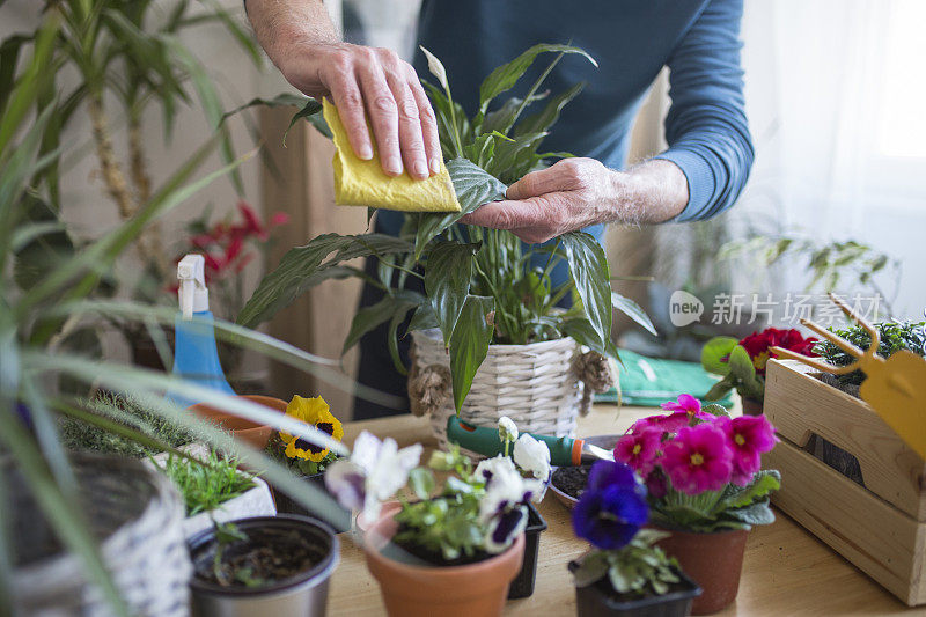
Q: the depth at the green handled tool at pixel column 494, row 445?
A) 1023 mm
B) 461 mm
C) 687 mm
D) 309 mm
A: A
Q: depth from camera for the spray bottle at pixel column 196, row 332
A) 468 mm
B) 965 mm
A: B
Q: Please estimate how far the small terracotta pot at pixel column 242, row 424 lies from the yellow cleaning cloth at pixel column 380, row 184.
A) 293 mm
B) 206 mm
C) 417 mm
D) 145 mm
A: A
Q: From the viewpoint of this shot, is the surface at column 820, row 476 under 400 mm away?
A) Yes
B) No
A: B
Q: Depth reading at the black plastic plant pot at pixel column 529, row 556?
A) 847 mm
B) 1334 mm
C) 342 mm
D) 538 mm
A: A
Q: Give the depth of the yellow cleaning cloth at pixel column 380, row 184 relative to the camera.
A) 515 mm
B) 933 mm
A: B
